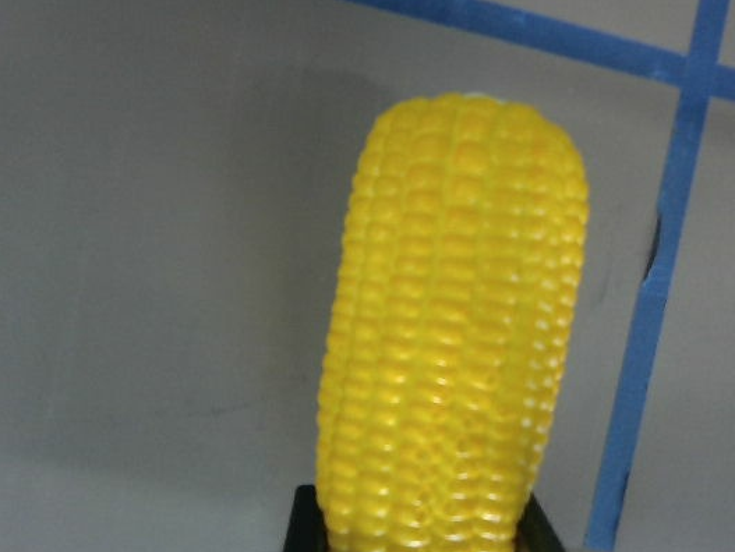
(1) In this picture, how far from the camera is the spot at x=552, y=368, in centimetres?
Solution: 13.1 centimetres
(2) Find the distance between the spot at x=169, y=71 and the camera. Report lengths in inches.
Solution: 6.8 inches
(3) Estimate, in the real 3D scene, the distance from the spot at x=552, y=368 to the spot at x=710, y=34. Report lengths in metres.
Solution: 0.128 metres
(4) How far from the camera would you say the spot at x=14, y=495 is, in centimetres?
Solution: 17.1 centimetres
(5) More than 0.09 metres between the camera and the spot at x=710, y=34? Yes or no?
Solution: yes
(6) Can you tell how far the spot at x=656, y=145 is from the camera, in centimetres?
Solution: 19.3 centimetres
